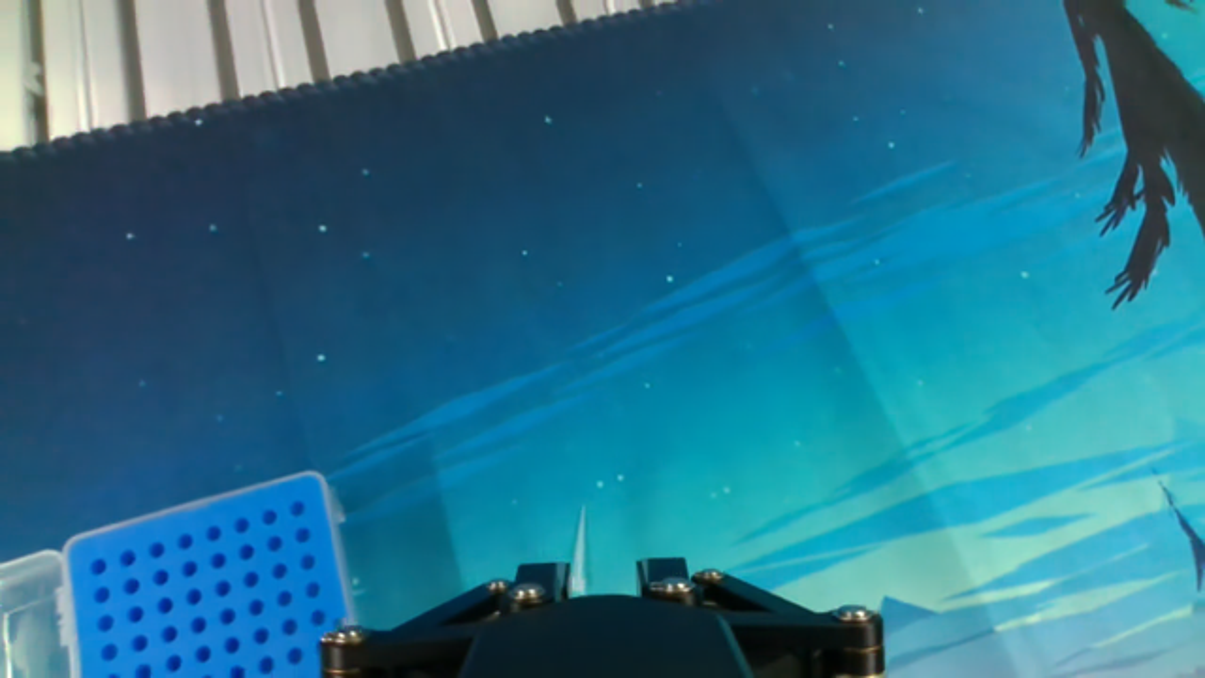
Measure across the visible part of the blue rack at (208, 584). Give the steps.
Actual size ≈ 8.5 cm
Edges: (70, 602), (346, 570)
Size in the image = √((346 − 70)² + (602 − 570)²) = 278 px
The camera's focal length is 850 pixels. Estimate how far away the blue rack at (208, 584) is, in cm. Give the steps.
Depth = focal length × actual size / size in the image = 850 × 8.5 / 278 = 26.0 cm
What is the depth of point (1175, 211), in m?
0.403
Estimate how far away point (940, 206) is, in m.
0.393
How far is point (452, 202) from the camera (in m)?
0.371
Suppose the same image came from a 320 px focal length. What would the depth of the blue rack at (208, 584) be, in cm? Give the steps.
Depth = focal length × actual size / size in the image = 320 × 8.5 / 278 = 9.8 cm
